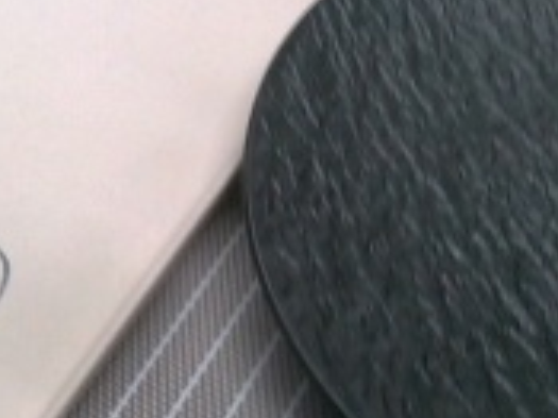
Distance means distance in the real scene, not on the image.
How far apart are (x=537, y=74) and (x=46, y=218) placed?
15.4 centimetres

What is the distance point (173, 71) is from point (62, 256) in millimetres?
75

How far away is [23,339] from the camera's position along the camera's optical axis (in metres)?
0.183

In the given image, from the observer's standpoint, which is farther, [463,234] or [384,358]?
[463,234]

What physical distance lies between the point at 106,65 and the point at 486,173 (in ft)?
0.418

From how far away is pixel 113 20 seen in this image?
0.245 metres

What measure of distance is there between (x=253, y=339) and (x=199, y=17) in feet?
0.396

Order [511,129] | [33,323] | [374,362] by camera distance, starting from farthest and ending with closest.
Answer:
[511,129] → [33,323] → [374,362]

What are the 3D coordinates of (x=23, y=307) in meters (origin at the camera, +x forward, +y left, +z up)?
(0.188, 0.071, -0.027)

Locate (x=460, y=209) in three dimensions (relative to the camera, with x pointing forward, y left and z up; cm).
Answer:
(19.1, -4.9, 0.0)

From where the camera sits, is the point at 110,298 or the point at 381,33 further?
the point at 381,33

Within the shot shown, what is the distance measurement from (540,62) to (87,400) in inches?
6.54

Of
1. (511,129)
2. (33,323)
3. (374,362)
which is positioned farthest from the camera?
(511,129)

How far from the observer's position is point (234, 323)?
0.614 ft

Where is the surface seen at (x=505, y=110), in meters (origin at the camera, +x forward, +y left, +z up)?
(0.210, -0.067, 0.029)

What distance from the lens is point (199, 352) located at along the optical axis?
0.599 feet

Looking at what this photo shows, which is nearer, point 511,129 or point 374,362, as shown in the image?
point 374,362

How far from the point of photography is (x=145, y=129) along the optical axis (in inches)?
8.69

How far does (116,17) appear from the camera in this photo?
246 mm

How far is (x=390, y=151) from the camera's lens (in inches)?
7.82

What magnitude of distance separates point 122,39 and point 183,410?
5.17 inches

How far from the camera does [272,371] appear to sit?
0.590 ft

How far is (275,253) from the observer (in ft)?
0.564
